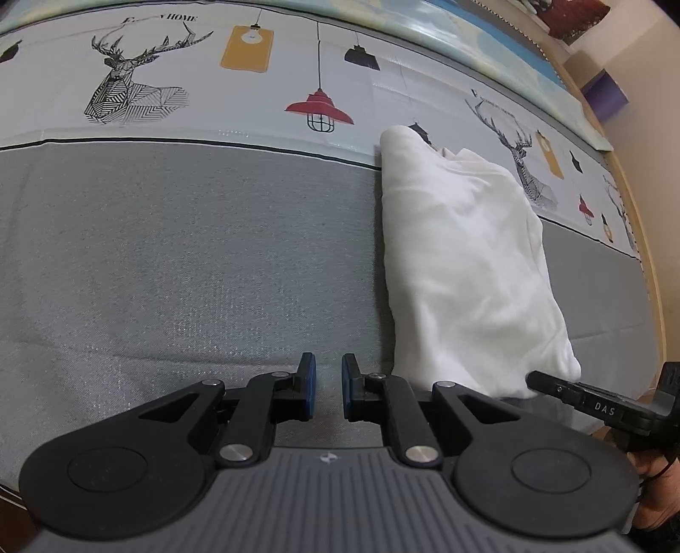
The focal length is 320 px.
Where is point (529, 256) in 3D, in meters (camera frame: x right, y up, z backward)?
(0.201, 0.028, -0.274)

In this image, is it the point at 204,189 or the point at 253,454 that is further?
the point at 204,189

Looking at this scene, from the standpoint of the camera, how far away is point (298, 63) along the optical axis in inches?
13.34

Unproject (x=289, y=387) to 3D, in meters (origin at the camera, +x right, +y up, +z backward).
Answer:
(-0.014, -0.036, -0.106)

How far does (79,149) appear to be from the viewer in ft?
0.707

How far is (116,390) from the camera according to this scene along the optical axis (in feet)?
0.609

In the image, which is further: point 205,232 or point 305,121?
point 305,121

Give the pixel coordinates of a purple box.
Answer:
[606, 96]

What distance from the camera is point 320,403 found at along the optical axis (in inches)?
9.31

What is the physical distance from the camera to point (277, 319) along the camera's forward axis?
0.802 feet

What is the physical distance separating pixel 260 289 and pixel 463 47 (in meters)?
0.713

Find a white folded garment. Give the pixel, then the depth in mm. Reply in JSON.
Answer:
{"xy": [463, 264], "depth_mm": 239}

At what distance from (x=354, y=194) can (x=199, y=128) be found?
17.1 cm

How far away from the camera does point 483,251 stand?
0.250 m

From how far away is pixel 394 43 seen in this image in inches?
17.38

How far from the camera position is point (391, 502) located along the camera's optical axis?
0.046 metres

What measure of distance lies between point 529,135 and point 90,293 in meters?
0.757

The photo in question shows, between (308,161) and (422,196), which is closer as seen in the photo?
(422,196)

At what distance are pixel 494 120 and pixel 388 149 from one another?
351 millimetres
